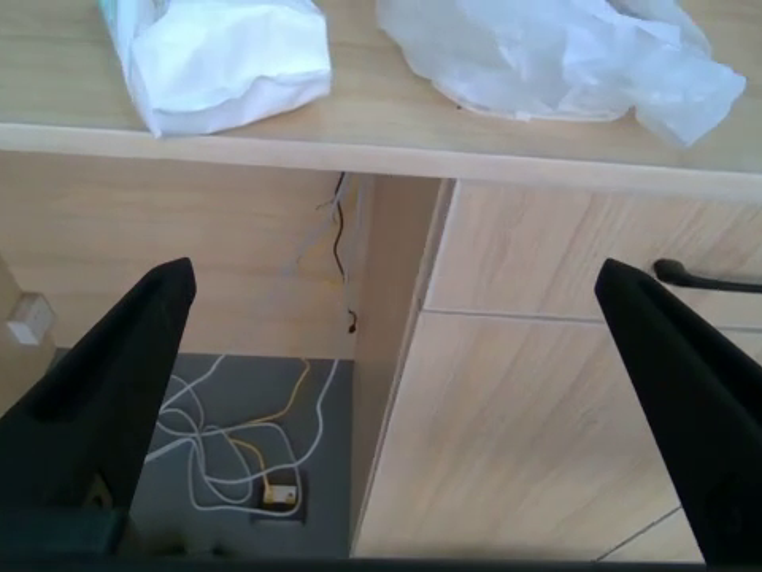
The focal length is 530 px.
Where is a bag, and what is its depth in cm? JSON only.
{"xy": [575, 61], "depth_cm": 27.1}
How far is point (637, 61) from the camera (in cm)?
27.0
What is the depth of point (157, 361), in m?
0.11
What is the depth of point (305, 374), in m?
1.21
